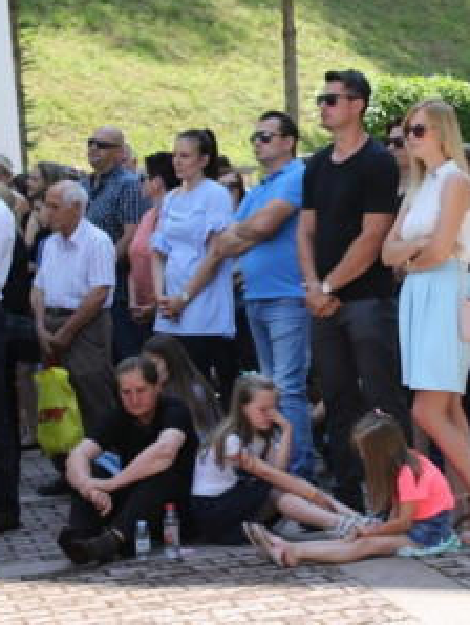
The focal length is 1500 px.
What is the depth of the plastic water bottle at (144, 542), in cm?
700.4
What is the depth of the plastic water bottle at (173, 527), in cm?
703.5
